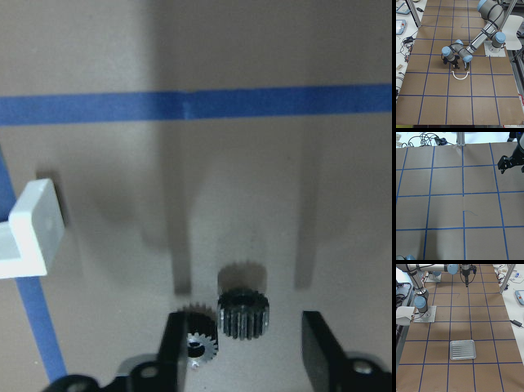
- Quick one: fingertip distance to the bearing gear at (243, 314) (centimeters)? Just the number.
= 1.2
